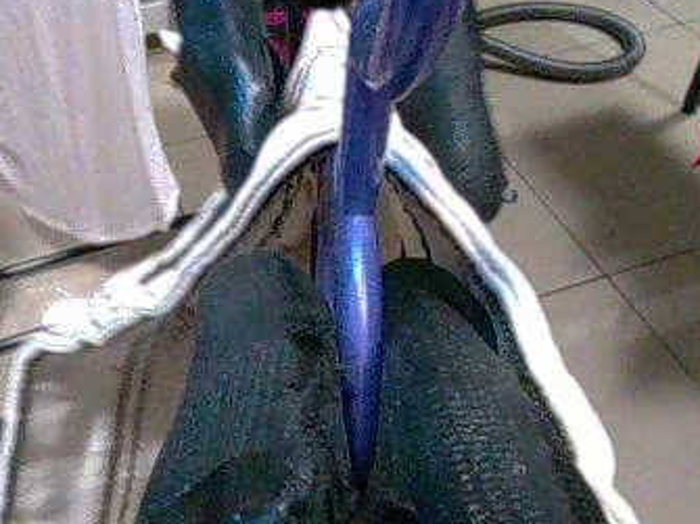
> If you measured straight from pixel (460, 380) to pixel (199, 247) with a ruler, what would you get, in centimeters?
5.2 cm
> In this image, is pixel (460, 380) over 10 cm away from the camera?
no
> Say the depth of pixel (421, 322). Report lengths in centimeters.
7.9 cm
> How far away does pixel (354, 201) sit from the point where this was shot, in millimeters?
84 mm
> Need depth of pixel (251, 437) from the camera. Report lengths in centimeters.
6.2 cm
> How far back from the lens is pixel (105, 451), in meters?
0.132 m
